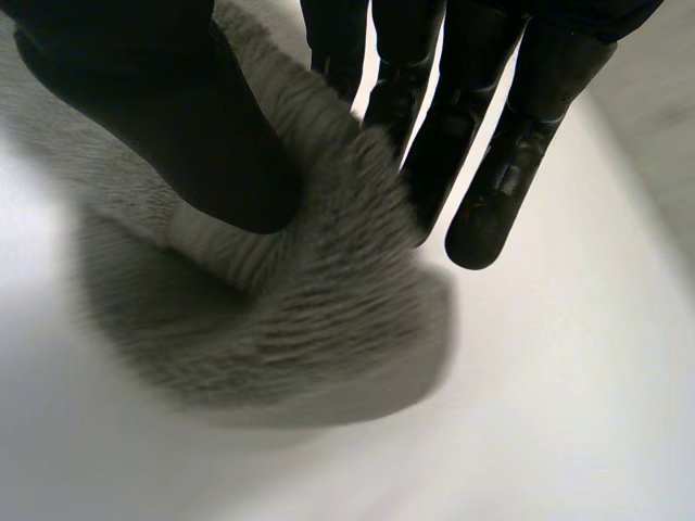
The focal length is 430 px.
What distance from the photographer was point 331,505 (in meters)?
0.17

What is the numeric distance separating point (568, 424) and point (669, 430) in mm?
136

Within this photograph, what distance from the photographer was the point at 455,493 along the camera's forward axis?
0.678 ft

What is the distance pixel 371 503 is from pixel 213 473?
7.1 centimetres

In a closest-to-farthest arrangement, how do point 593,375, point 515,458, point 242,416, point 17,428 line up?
point 17,428
point 242,416
point 515,458
point 593,375

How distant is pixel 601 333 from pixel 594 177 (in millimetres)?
206

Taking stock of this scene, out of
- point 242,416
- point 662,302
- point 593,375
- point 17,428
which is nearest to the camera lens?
point 17,428

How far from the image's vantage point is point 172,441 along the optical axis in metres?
0.15

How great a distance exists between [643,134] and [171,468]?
61.5 centimetres

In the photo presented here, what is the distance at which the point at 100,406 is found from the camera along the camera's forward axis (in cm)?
14.5

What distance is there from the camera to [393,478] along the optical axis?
192mm

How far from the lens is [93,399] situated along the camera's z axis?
0.14 metres

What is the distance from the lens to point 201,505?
0.15 m

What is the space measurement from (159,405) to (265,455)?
4.5 cm

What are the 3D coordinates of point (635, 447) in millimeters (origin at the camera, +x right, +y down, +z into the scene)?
(210, 137, 304)

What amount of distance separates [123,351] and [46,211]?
2.38 inches

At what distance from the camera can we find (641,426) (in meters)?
0.32

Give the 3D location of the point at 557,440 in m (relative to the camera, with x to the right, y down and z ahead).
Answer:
(0.132, 0.113, 0.261)

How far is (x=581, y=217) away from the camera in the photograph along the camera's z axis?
1.337ft

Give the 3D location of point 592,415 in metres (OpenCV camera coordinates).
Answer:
(0.170, 0.109, 0.291)

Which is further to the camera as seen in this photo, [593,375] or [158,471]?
[593,375]

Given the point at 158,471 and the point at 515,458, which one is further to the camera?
the point at 515,458

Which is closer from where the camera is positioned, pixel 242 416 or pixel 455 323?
pixel 242 416
